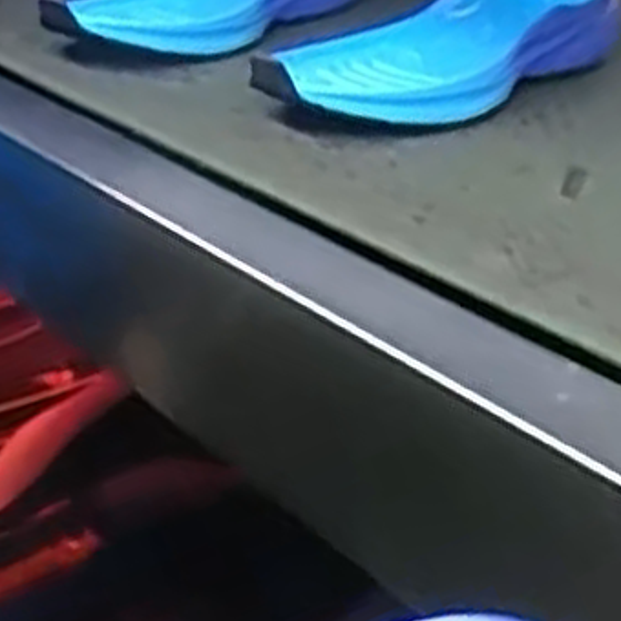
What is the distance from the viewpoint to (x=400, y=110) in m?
0.647

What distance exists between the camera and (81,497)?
3.587 ft

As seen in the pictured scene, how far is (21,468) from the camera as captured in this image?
3.890 feet

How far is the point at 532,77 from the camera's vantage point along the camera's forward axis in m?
0.707

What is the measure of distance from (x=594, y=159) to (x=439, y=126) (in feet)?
0.251

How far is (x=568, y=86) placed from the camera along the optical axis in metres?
0.718

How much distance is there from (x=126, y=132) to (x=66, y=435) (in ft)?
1.885

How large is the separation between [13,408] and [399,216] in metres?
0.822

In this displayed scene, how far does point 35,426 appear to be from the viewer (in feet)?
3.934

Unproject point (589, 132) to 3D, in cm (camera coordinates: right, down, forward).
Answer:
(13.4, -8.6, 65.5)

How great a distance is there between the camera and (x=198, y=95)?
0.709 metres

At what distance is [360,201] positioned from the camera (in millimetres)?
577

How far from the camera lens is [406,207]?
0.569 metres

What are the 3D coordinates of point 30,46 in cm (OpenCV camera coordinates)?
(-16.8, -15.8, 78.8)

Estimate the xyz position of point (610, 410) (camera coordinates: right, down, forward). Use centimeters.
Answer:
(8.9, 2.9, 40.7)

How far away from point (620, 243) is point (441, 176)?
103 millimetres

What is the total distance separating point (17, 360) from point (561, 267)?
1.030 metres

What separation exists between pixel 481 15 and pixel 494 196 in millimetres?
200
